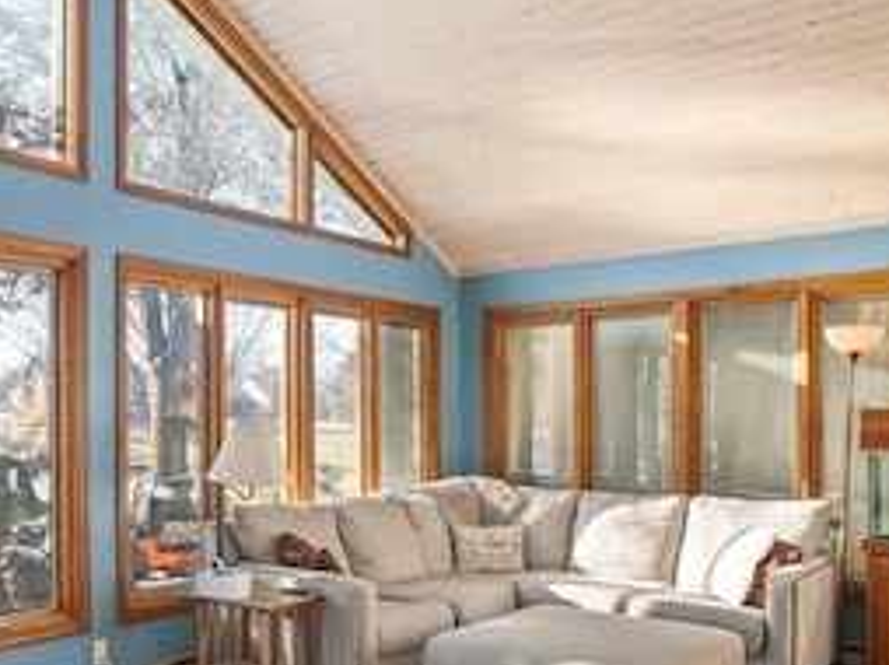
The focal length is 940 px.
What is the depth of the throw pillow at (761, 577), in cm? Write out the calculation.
Opposite edges: (795, 544), (745, 605)
Actual size: about 38.1 cm
Apparent size = sqrt((795 - 745)^2 + (605 - 544)^2) = 79 px
Depth = focal length * actual size / apparent size = 940 * 38.1 / 79 = 453.3 cm
